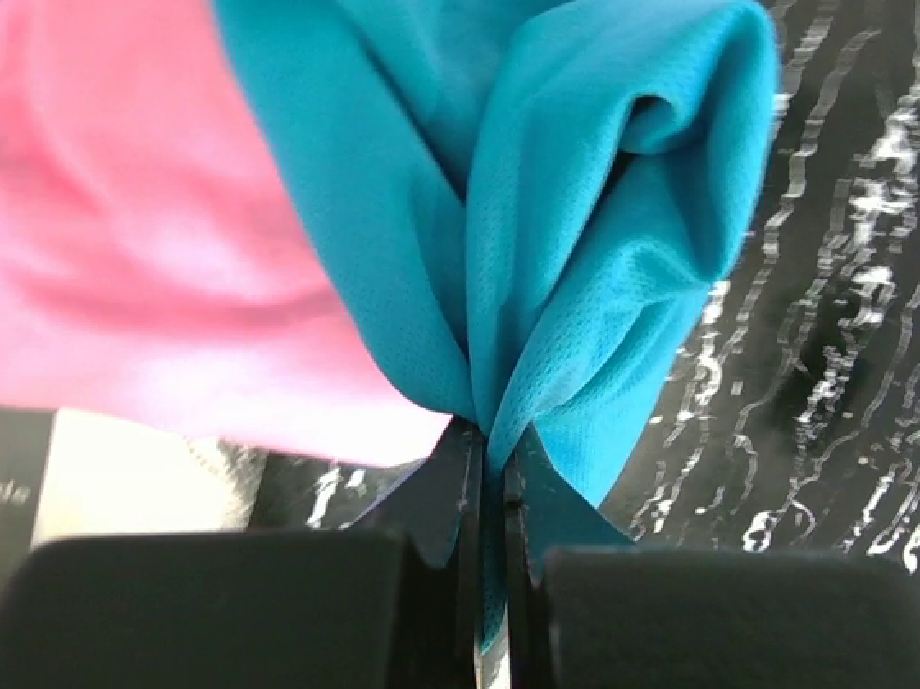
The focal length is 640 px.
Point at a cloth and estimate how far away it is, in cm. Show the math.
Pixel: (156, 291)
Endpoints: (213, 12), (213, 435)
Size in pixels = 435 − 12 = 423 px
True size ≈ 15.1 cm
Depth = focal length × true size ÷ size in pixels = 640 × 15.1 ÷ 423 = 22.8 cm
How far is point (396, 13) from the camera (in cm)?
18.3
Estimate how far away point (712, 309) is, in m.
0.392
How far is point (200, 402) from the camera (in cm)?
24.2
